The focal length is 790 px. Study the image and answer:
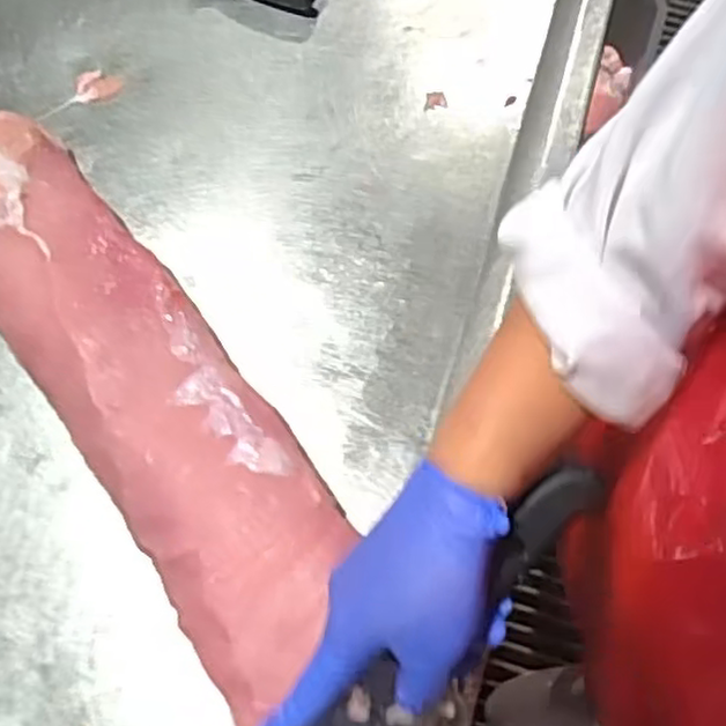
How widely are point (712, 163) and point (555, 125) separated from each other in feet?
1.180

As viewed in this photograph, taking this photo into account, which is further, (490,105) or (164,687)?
(490,105)

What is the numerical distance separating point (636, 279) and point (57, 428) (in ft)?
1.374

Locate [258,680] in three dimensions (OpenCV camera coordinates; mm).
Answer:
(-56, 174, 464)

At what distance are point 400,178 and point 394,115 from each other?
0.215 ft

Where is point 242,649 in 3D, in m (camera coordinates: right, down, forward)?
(-0.067, 0.160, 0.472)

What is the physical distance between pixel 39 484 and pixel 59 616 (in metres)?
0.088

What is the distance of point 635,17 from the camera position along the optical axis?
1206 mm

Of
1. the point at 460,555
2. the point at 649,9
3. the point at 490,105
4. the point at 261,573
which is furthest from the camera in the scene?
the point at 649,9

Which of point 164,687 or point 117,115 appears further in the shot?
point 117,115

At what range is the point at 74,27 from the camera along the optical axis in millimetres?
714

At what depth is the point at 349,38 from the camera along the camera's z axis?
694 millimetres

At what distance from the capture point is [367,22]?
0.701 metres

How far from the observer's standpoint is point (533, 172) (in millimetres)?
617

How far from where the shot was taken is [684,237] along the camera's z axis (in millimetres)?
304

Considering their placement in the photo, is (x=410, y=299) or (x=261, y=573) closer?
(x=261, y=573)

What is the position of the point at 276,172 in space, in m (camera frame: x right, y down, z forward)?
(-0.070, -0.157, 0.645)

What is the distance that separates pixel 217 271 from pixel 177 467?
0.560 ft

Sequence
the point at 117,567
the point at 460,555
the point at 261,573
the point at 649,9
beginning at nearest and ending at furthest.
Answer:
1. the point at 460,555
2. the point at 261,573
3. the point at 117,567
4. the point at 649,9

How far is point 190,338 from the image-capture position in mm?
557

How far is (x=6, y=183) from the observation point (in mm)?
600

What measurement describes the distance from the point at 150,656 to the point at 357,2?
562 millimetres

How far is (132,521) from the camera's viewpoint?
0.531 meters
